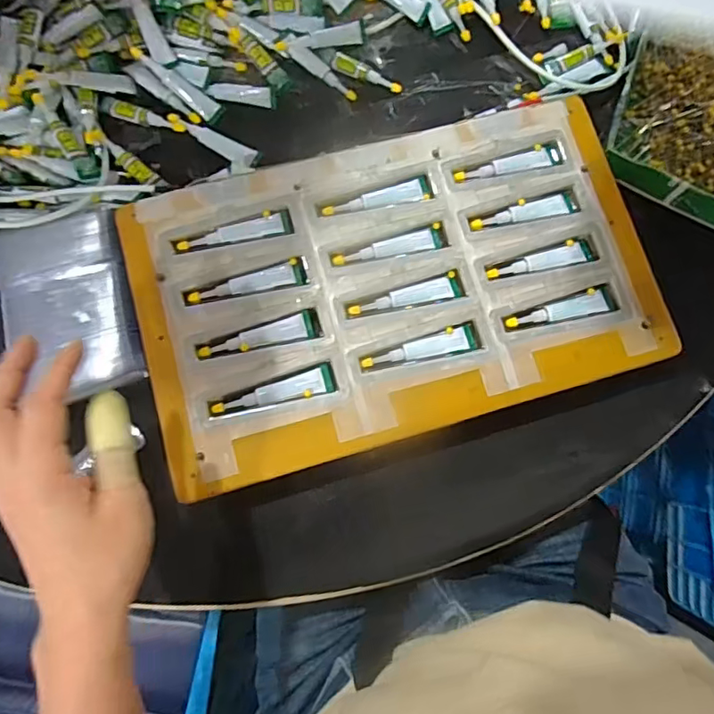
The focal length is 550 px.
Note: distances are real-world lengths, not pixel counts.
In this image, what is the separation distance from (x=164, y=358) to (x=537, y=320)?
27.7 cm

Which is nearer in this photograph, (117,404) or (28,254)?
(117,404)

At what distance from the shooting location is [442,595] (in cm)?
42.8

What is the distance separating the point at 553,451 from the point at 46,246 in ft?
1.416

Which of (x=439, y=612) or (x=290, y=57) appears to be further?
(x=290, y=57)

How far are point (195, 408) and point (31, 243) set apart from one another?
18.4 centimetres

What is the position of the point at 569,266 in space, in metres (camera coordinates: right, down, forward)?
(0.165, -0.070, 0.418)

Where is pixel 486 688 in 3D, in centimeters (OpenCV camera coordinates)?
(6.0, 15.3, 26.3)

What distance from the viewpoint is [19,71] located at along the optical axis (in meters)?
0.453

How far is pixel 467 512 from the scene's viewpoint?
0.448 metres

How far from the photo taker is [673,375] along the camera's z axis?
445mm

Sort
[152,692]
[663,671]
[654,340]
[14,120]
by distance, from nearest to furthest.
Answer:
[663,671], [654,340], [14,120], [152,692]

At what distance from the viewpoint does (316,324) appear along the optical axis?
41.3cm

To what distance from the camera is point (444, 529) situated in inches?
17.52

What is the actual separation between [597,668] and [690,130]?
0.431 m

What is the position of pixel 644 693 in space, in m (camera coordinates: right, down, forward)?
(0.135, 0.158, 0.263)

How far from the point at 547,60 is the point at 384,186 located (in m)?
0.207

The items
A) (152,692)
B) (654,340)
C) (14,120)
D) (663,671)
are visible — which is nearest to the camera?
(663,671)

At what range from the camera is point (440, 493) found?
17.63 inches

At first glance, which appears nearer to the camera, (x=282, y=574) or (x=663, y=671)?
(x=663, y=671)

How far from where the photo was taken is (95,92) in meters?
0.458

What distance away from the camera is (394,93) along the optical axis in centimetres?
47.3

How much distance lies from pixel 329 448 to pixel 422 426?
0.069 meters
